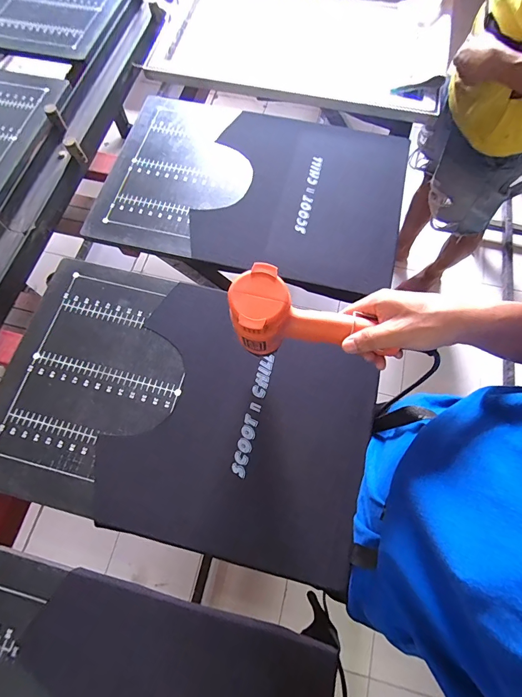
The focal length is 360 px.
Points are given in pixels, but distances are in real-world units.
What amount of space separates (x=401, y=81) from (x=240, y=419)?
3.646 feet

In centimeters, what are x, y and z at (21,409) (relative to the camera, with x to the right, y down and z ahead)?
(-38.4, 9.8, 57.2)

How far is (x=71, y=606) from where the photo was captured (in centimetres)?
48.0

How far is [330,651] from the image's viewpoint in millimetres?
463

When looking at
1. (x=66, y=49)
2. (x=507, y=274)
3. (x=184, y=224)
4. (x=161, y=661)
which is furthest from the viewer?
(x=507, y=274)

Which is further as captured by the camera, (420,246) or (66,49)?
(420,246)

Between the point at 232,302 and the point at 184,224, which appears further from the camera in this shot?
the point at 184,224

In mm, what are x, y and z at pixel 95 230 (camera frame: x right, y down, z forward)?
(-325, -230, 700)

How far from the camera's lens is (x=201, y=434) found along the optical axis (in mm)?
565

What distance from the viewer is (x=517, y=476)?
28.0 centimetres

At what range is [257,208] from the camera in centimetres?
72.5

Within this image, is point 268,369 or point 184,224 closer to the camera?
point 268,369

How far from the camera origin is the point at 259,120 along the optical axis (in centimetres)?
81.8

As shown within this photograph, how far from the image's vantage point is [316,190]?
0.740m

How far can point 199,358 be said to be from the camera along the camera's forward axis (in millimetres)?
597

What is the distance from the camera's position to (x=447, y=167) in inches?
40.90

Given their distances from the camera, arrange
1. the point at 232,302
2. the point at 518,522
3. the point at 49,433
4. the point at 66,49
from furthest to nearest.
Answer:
1. the point at 66,49
2. the point at 49,433
3. the point at 232,302
4. the point at 518,522

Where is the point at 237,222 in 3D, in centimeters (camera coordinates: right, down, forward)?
(-4.7, -25.1, 70.9)

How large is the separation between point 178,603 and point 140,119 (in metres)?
0.945

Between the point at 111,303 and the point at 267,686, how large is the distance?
60.1cm

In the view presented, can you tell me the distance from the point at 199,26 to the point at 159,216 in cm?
83.6

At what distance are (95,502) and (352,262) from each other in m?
0.597

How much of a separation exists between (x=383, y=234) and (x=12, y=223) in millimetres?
751
